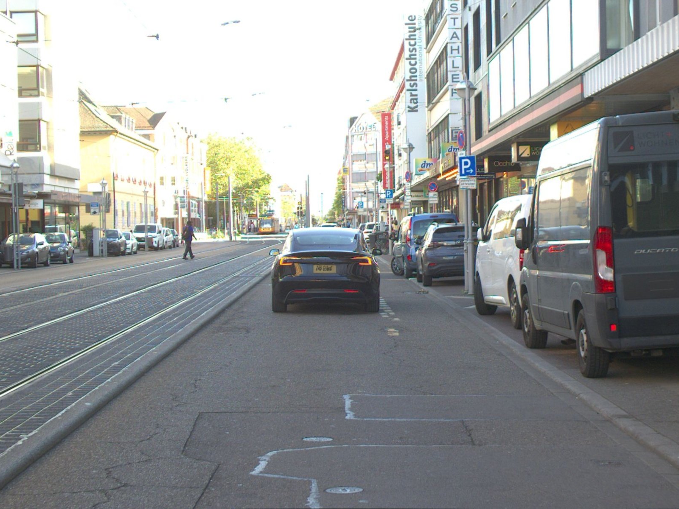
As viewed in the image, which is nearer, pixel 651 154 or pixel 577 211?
pixel 651 154

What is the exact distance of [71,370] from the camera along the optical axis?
14326mm

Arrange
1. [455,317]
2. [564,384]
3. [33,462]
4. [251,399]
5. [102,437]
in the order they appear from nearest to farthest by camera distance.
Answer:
1. [33,462]
2. [102,437]
3. [251,399]
4. [564,384]
5. [455,317]

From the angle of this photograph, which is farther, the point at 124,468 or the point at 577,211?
the point at 577,211

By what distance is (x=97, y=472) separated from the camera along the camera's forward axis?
8824mm

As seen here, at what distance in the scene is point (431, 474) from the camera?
8874 mm

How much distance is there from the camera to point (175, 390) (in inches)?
521

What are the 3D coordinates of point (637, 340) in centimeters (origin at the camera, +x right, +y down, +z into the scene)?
(266, 77, 1301)

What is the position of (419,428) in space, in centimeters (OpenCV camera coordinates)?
(59, 129, 1083)

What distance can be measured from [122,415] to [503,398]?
3.36 m

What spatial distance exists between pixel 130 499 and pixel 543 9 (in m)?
38.0

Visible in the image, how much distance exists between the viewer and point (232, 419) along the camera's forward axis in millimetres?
11286

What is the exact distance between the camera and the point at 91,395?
12.0 metres

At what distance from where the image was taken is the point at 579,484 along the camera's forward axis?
28.2ft

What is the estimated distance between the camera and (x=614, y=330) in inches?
508

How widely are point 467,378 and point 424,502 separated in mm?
6463

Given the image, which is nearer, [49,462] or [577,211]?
[49,462]

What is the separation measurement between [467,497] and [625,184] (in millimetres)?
5761

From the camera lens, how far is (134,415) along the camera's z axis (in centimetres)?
1144

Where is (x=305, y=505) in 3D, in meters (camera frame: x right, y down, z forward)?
(-0.18, 1.36, 7.92)

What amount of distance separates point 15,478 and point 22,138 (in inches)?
2666

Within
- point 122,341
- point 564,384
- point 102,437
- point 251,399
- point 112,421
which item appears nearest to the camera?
point 102,437

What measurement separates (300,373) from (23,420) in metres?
4.33
